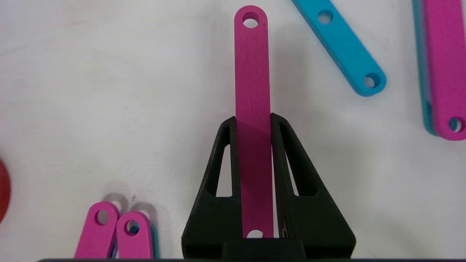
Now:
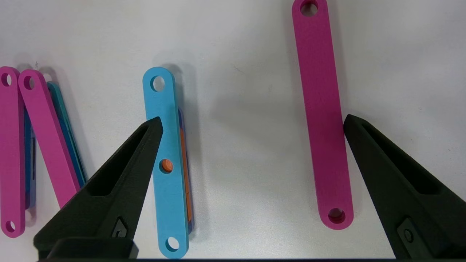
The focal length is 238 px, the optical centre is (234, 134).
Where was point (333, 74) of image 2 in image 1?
out of view
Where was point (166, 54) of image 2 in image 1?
hidden
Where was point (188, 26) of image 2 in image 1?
hidden
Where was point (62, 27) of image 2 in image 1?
[177, 165]
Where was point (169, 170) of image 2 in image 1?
out of view
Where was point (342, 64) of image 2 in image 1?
out of view
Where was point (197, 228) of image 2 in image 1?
out of view
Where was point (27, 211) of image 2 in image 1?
out of view
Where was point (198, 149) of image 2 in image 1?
out of view
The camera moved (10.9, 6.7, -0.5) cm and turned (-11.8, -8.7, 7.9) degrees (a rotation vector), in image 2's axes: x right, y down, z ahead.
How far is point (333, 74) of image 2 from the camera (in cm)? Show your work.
In image 1: out of view, so can't triangulate
Depth by eye: about 12.3 cm
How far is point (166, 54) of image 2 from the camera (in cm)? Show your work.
In image 1: hidden, so can't triangulate
Depth by eye: about 15.0 cm
